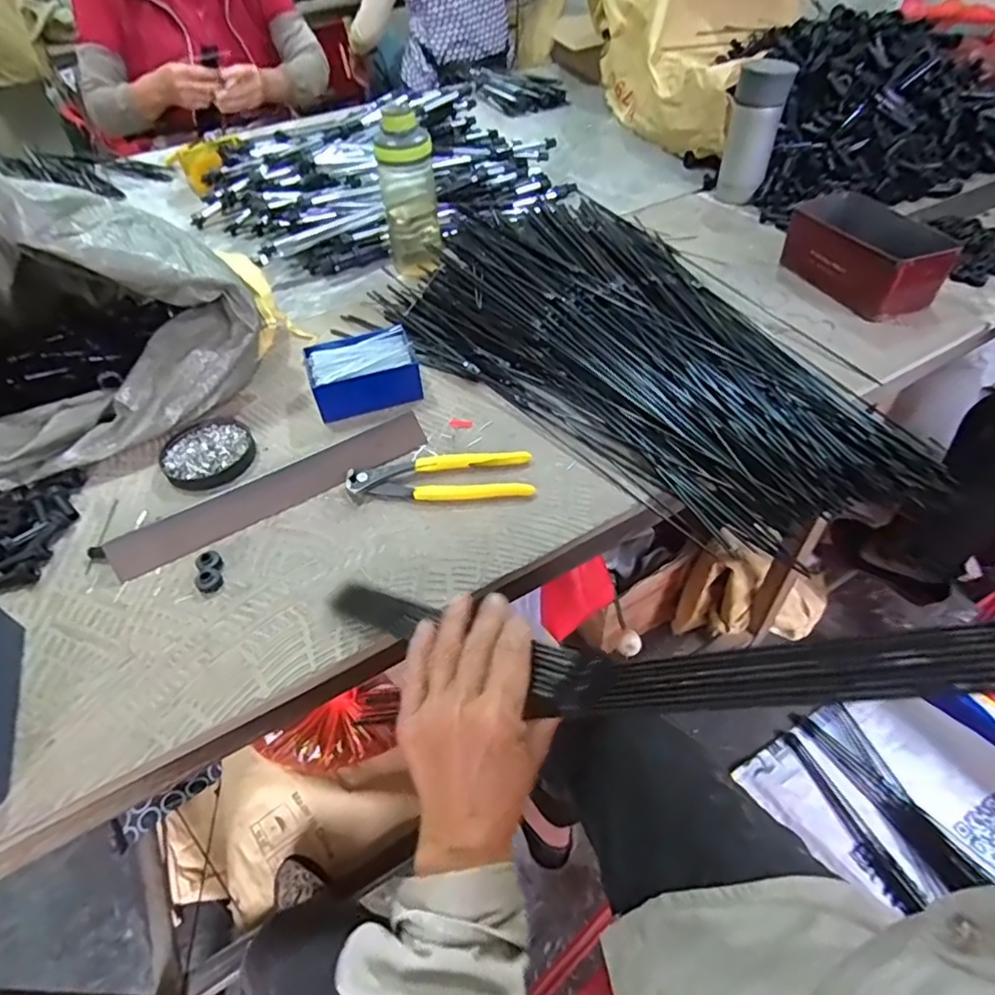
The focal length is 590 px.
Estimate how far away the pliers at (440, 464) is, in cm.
53.1
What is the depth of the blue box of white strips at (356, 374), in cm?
62.1
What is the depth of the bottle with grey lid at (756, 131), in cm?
86.3
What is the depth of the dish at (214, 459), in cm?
57.7
